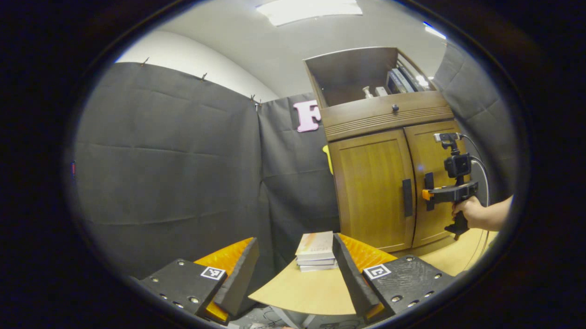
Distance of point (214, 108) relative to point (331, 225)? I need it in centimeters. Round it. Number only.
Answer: 145
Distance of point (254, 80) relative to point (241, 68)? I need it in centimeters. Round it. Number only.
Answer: 37
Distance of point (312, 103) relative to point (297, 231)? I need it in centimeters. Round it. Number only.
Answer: 134
